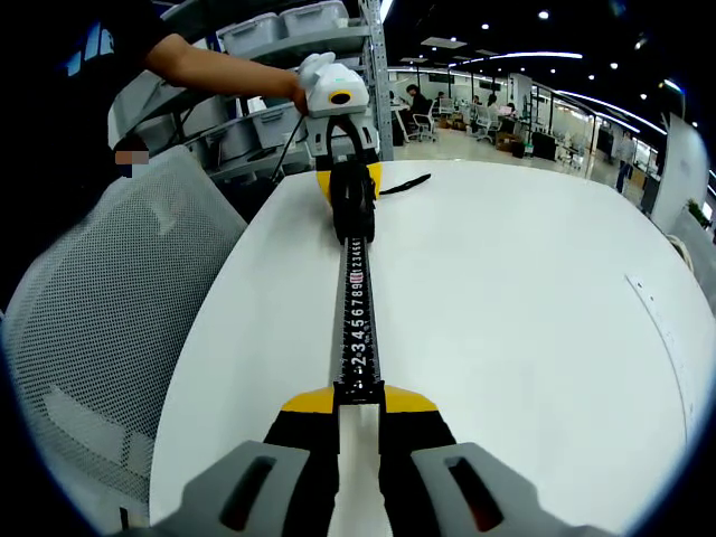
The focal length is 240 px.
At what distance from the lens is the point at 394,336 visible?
181 mm

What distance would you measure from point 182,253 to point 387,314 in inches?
10.97

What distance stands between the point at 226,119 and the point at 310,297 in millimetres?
2636

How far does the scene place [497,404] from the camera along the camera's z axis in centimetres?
12.7

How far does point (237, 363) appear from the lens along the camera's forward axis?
0.170m

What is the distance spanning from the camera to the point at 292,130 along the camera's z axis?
101.5 centimetres

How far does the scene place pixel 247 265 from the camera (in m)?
0.271

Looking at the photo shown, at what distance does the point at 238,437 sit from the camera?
12.3cm

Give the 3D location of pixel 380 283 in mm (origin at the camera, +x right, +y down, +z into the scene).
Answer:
(18, 6, 225)

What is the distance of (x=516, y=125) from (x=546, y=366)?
17.497 ft

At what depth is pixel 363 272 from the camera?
0.202 m

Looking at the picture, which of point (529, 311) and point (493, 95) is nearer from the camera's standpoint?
point (529, 311)

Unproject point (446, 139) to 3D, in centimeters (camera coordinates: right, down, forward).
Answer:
(174.9, -283.5, 405.5)

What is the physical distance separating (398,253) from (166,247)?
11.62 inches

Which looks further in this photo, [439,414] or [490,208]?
[490,208]

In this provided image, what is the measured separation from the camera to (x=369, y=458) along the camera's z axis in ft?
0.373

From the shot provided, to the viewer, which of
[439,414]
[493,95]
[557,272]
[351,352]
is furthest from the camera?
[493,95]

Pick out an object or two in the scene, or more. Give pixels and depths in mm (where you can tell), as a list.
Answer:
- blade (356, 323): 155 mm
- black cord (405, 185)
- case (351, 200): 239 mm
